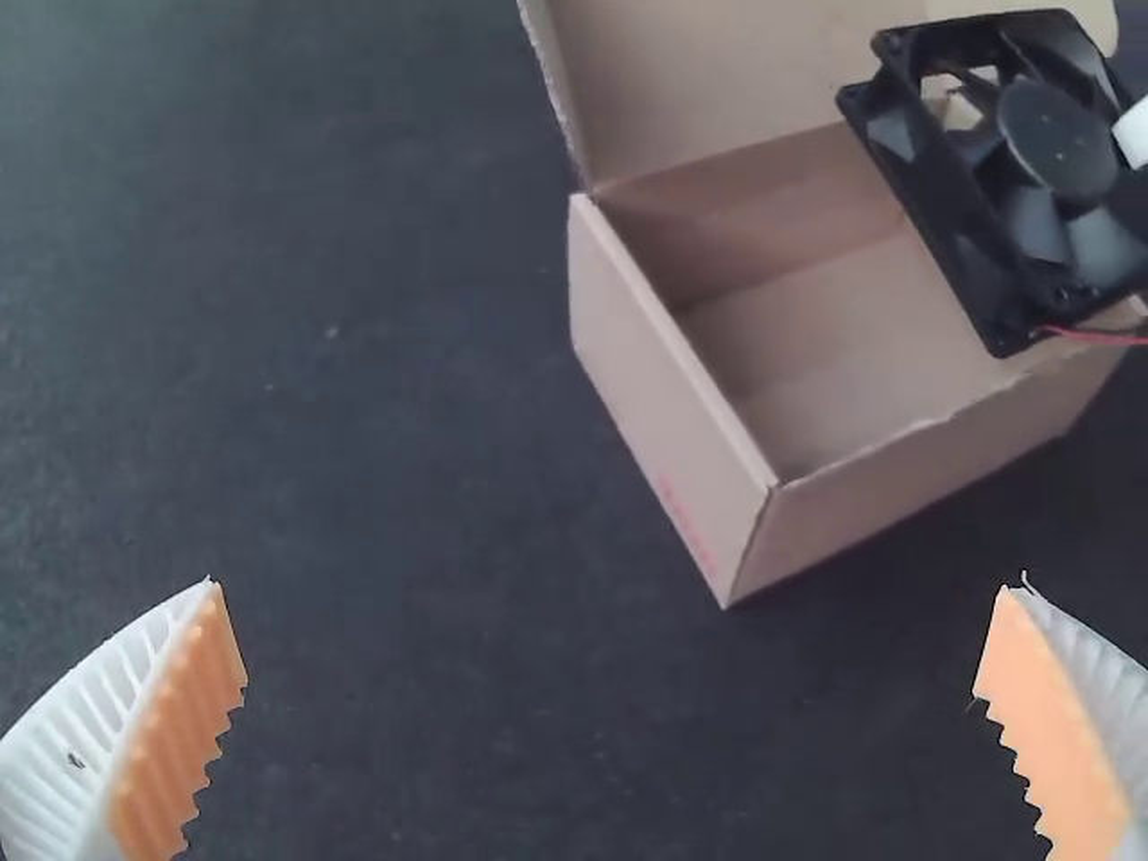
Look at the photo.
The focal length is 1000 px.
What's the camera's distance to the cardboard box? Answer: 40.4 centimeters
